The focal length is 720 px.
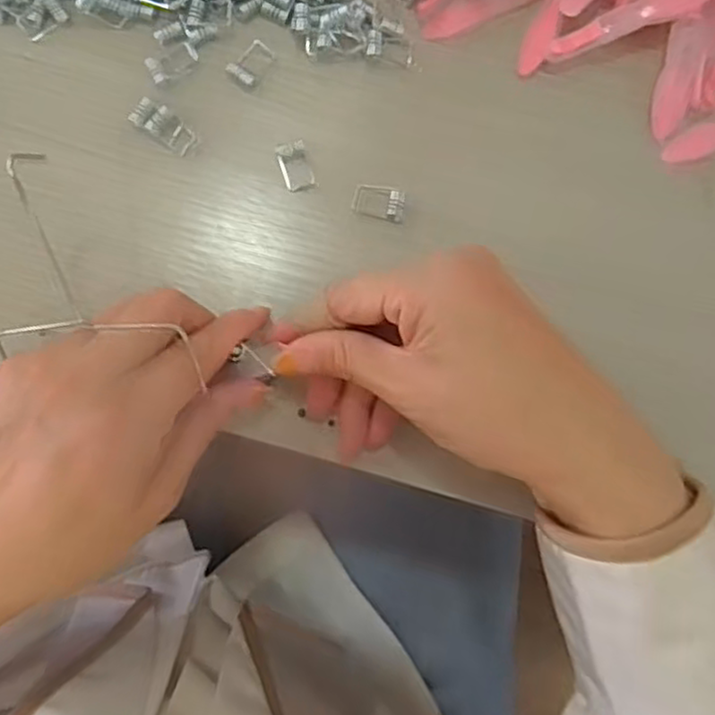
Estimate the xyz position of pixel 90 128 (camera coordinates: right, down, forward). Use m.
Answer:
(-0.123, -0.106, 0.307)

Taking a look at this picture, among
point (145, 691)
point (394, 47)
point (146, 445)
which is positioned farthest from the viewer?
point (394, 47)

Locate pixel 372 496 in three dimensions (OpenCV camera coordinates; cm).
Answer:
(0.7, 9.0, 51.7)

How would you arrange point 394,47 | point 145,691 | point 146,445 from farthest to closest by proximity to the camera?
1. point 394,47
2. point 145,691
3. point 146,445

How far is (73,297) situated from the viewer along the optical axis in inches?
11.88

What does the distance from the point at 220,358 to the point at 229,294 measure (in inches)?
2.01

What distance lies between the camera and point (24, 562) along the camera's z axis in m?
0.25

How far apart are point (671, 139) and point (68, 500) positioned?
30.2 centimetres

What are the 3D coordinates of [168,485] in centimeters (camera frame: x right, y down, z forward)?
(-7.1, 4.4, 27.0)

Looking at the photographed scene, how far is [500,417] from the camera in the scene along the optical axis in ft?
0.81

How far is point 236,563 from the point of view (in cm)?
48.6

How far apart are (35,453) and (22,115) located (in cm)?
16.1

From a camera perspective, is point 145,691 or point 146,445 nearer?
point 146,445

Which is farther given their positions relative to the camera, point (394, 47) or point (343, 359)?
point (394, 47)

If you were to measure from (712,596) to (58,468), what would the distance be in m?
0.22

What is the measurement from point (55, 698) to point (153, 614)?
82 mm

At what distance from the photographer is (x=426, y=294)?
0.25m

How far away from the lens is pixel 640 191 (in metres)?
0.34

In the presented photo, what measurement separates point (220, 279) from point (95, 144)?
0.278 ft

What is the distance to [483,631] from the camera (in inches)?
19.67

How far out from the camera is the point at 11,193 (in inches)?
12.02

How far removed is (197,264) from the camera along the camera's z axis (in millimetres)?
312
